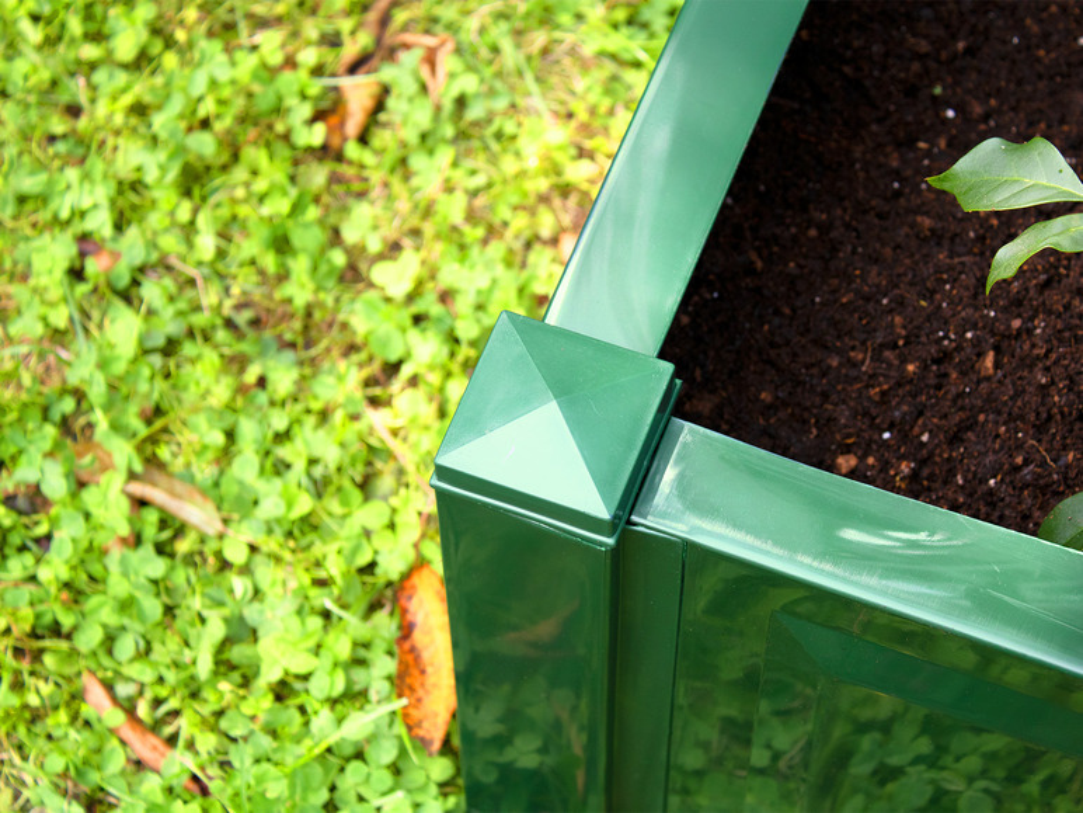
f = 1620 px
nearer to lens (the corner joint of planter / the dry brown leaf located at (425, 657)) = The corner joint of planter.
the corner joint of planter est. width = 7.2cm.
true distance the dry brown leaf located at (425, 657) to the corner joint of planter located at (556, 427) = 28.5cm.
